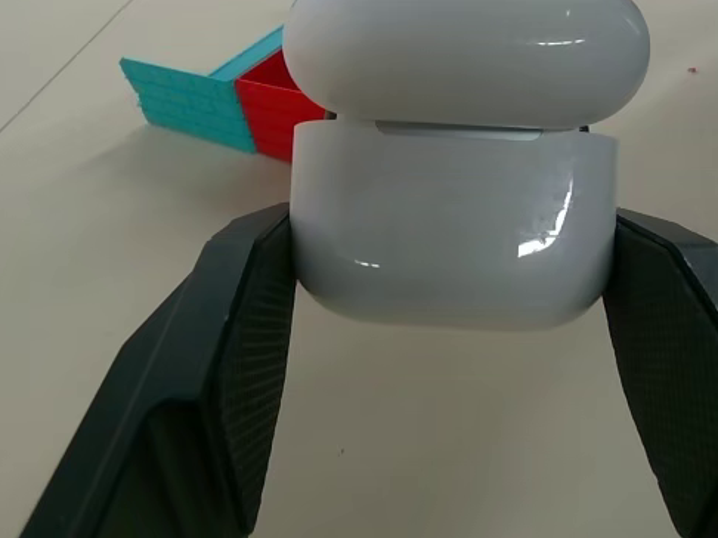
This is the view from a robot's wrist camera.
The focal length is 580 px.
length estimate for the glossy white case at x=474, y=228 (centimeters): 5.0
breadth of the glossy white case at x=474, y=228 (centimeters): 2.9
